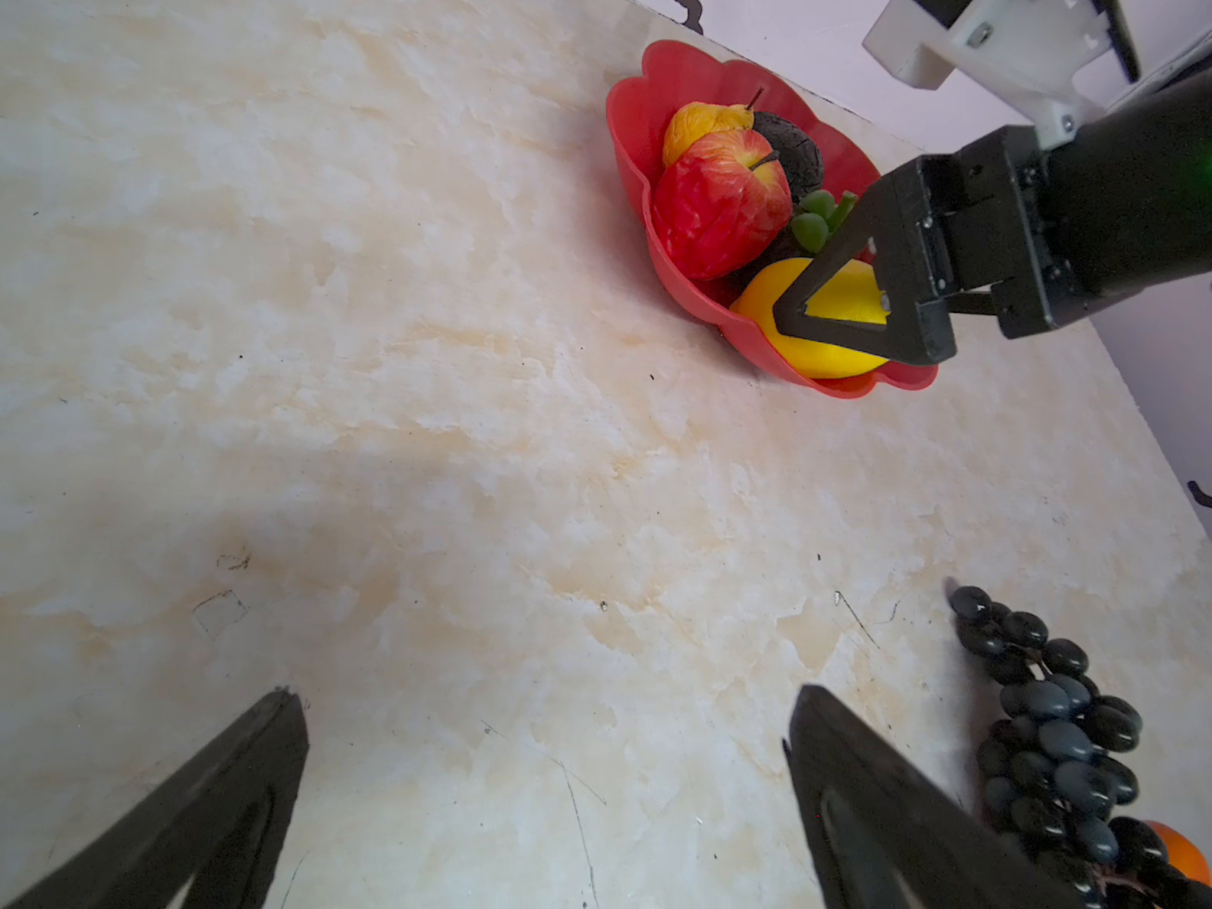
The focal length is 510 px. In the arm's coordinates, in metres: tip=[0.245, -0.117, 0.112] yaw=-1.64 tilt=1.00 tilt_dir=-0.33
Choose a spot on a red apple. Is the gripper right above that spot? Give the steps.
Red apple: at (724, 206)
Going straight down, the gripper lands at: (430, 721)
Offset right in the image ≈ 0.122 m
Offset up in the image ≈ 0.225 m
Image right, in the arm's axes = (cos(yaw), sin(yaw)) = (cos(-1.64), sin(-1.64)) = (-0.069, -0.998)
Image up, in the arm's axes = (-sin(yaw), cos(yaw)) = (0.998, -0.069)
Move = offset right × image right + offset up × image up = 0.122 × (-0.069, -0.998) + 0.225 × (0.998, -0.069) = (0.216, -0.137) m
Target = tip + move = (0.245, -0.117) + (0.216, -0.137) = (0.461, -0.254) m
Length of the move = √(0.216² + (-0.137)²) = 0.256 m
Lined up (within 0.02 m)? 0.256 ≥ 0.02, so no
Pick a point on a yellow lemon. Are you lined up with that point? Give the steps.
Yellow lemon: at (847, 298)
Going straight down, the gripper lands at: (430, 721)
Offset right in the image ≈ 0.167 m
Offset up in the image ≈ 0.166 m
Image right, in the arm's axes = (cos(yaw), sin(yaw)) = (cos(-1.64), sin(-1.64)) = (-0.069, -0.998)
Image up, in the arm's axes = (-sin(yaw), cos(yaw)) = (0.998, -0.069)
Move = offset right × image right + offset up × image up = 0.167 × (-0.069, -0.998) + 0.166 × (0.998, -0.069) = (0.154, -0.178) m
Target = tip + move = (0.245, -0.117) + (0.154, -0.178) = (0.399, -0.295) m
Length of the move = √(0.154² + (-0.178)²) = 0.235 m
Lined up (within 0.02 m)? 0.235 ≥ 0.02, so no
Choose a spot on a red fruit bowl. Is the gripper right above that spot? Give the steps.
Red fruit bowl: at (683, 75)
Going straight down, the gripper lands at: (430, 721)
Offset right in the image ≈ 0.120 m
Offset up in the image ≈ 0.348 m
Image right, in the arm's axes = (cos(yaw), sin(yaw)) = (cos(-1.64), sin(-1.64)) = (-0.069, -0.998)
Image up, in the arm's axes = (-sin(yaw), cos(yaw)) = (0.998, -0.069)
Move = offset right × image right + offset up × image up = 0.120 × (-0.069, -0.998) + 0.348 × (0.998, -0.069) = (0.339, -0.144) m
Target = tip + move = (0.245, -0.117) + (0.339, -0.144) = (0.584, -0.261) m
Length of the move = √(0.339² + (-0.144)²) = 0.368 m
Lined up (within 0.02 m)? 0.368 ≥ 0.02, so no
